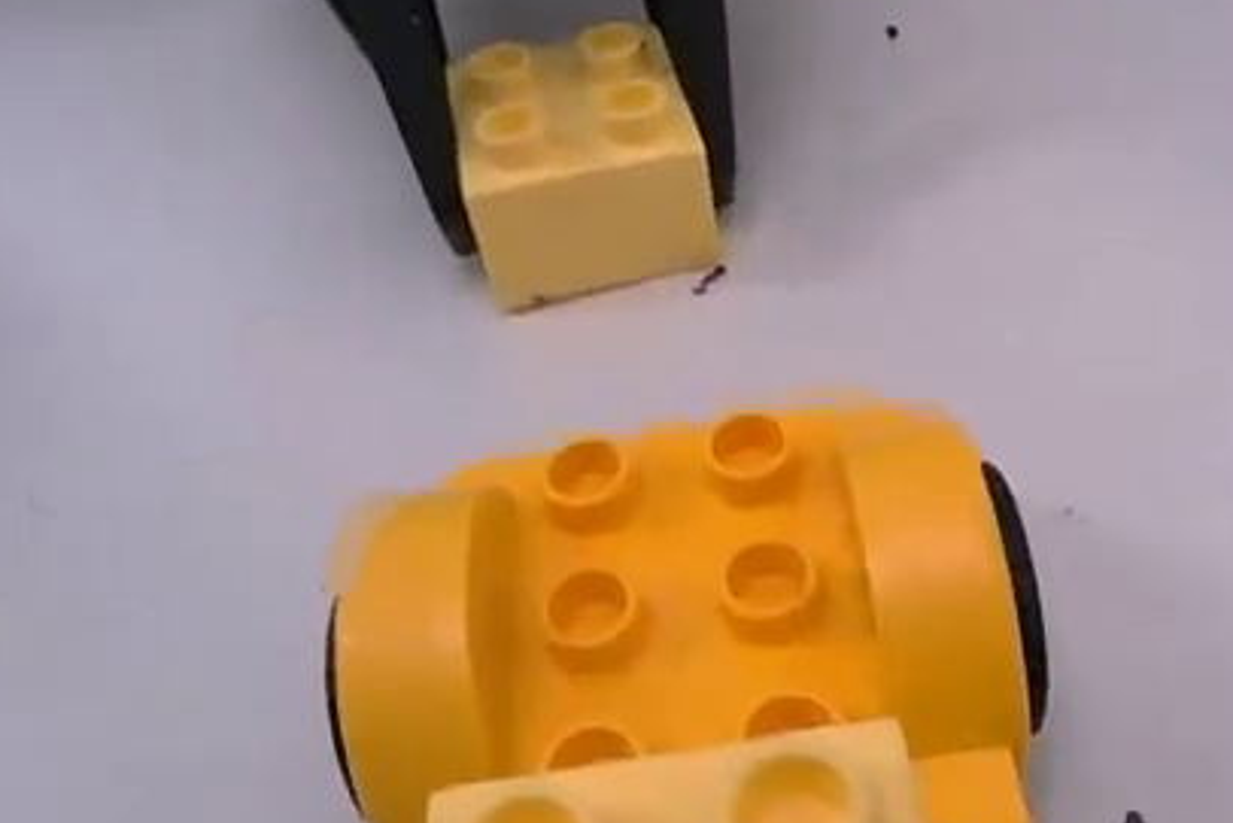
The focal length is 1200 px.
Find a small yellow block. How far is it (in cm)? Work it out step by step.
Pixel: (587, 192)
Endpoints: (461, 187), (695, 134)
Size in the image = sqrt((695 - 461)^2 + (187 - 134)^2) = 240 px
Actual size ≈ 3.1 cm
Distance = focal length * actual size / size in the image = 1200 * 3.1 / 240 = 15.5 cm
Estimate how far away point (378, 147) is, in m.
0.201
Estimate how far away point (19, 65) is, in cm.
23.5
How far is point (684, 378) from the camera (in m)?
0.157
